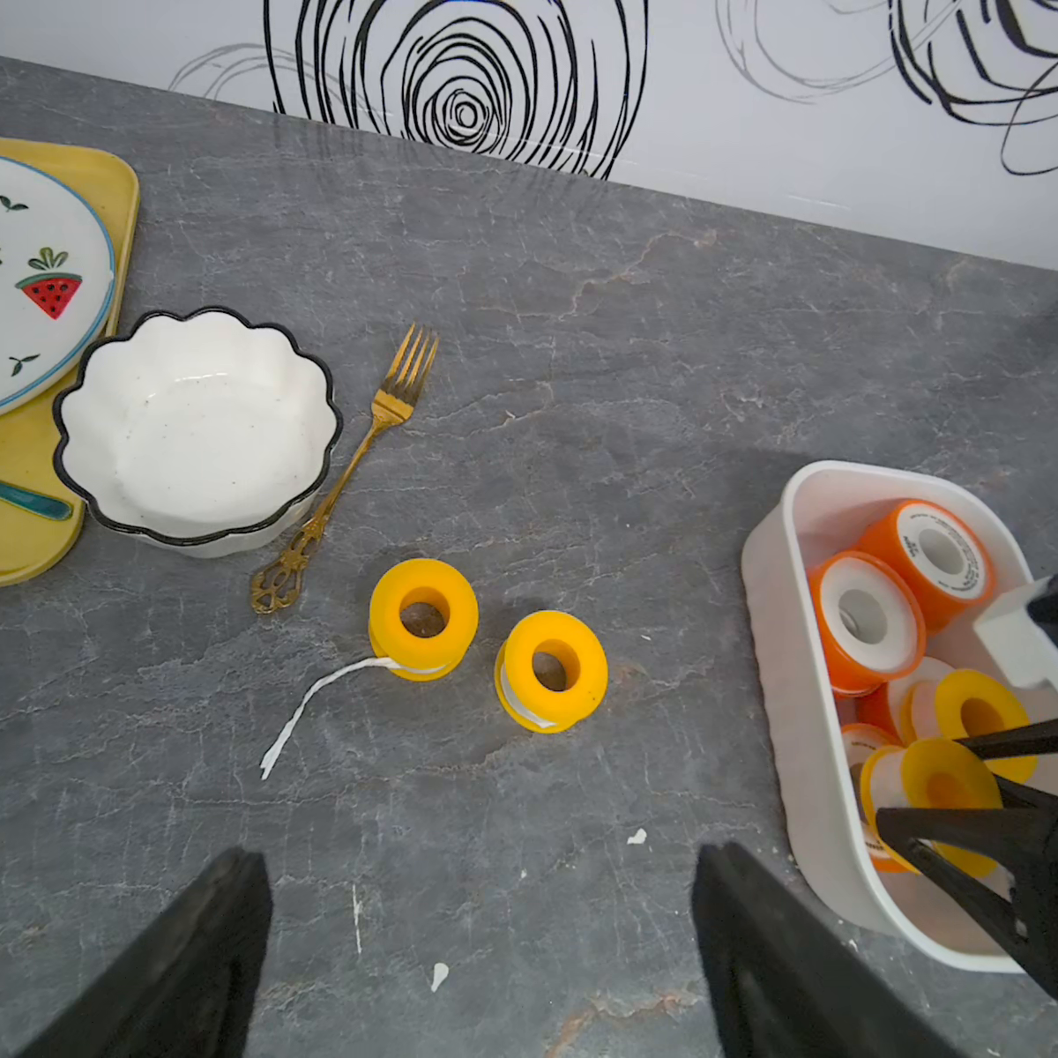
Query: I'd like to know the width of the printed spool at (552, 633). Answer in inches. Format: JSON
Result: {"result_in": 2.5}
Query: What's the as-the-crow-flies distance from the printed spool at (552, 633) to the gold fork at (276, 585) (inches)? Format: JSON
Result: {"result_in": 6.0}
